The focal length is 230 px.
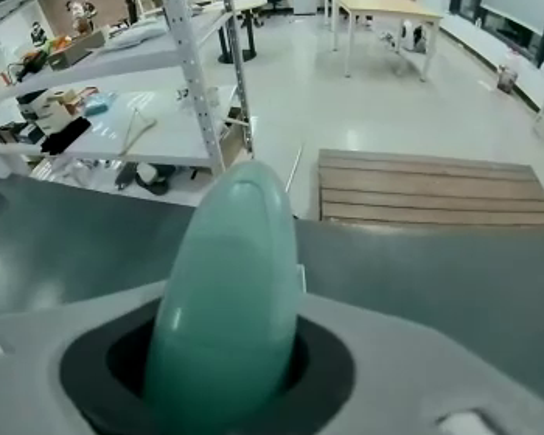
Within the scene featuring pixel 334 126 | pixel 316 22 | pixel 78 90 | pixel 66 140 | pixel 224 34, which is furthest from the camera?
pixel 316 22

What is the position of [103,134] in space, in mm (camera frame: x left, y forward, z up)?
(867, 961, 405)

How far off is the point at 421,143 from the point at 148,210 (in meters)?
2.03

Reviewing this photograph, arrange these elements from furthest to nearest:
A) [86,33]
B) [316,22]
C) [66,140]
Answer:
[316,22] → [66,140] → [86,33]

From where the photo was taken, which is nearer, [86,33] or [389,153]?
[86,33]

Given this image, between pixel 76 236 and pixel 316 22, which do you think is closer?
pixel 76 236

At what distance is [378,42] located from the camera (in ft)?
9.87

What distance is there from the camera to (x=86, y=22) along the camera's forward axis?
0.65m

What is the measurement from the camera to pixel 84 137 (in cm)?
95.6

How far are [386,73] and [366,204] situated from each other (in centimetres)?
213.5

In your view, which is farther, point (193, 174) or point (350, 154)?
point (350, 154)

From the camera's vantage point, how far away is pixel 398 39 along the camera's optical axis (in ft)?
8.65

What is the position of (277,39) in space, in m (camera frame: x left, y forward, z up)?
(-0.220, 3.162, 2.829)

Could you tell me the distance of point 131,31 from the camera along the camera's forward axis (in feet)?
2.11

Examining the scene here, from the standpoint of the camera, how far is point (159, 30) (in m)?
0.60

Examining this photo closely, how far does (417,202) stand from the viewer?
1229mm

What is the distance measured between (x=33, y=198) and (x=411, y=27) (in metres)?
4.63

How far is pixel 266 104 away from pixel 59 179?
1.94 metres

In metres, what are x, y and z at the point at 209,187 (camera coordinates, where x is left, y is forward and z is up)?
(0.362, 1.330, 0.170)

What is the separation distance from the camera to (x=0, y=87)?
1.881 ft

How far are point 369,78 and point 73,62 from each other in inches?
109.22

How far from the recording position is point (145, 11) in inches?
136.29

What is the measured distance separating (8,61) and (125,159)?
123.3cm
